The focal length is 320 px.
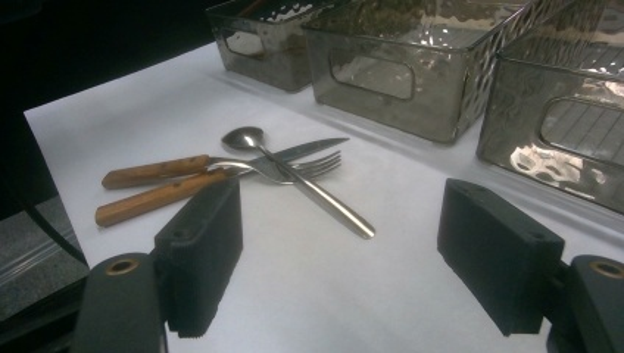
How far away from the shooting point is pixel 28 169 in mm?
1142

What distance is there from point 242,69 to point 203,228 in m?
0.372

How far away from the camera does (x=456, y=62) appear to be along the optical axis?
0.677 feet

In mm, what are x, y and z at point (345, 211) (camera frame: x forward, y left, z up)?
(214, -22, -23)

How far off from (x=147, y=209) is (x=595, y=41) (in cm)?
46.7

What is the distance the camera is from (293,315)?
16.5cm

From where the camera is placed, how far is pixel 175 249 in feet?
0.216

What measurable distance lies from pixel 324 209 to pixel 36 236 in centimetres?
144.0

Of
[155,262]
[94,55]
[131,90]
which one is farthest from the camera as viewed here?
[94,55]

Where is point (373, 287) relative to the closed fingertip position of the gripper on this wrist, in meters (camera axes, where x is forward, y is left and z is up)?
(0.058, -0.024, -0.053)

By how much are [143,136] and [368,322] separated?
29.2 centimetres

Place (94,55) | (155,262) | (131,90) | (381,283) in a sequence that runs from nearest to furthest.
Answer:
(155,262) → (381,283) → (131,90) → (94,55)

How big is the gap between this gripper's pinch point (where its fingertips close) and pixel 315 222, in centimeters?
10.1

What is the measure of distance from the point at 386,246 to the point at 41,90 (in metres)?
1.272

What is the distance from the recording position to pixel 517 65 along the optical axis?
0.582ft

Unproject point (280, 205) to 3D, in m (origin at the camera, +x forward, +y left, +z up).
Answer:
(0.228, 0.022, -0.020)

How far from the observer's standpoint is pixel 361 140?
0.900ft

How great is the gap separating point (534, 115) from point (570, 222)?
6.6 centimetres

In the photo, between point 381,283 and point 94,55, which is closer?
point 381,283

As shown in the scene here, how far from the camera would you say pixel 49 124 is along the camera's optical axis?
38.4cm

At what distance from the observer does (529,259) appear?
6.6 cm

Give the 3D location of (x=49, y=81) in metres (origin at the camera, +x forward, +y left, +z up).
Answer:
(1.014, 0.837, 0.303)

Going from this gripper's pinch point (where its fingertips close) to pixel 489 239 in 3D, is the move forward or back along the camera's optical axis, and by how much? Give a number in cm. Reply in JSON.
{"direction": "back", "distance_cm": 3.4}

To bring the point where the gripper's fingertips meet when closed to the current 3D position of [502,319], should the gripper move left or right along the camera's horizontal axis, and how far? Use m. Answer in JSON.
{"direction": "right", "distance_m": 0.036}

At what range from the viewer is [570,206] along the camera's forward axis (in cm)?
19.2

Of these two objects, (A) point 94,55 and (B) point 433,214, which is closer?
(B) point 433,214

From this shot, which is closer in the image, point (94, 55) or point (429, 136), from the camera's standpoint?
point (429, 136)
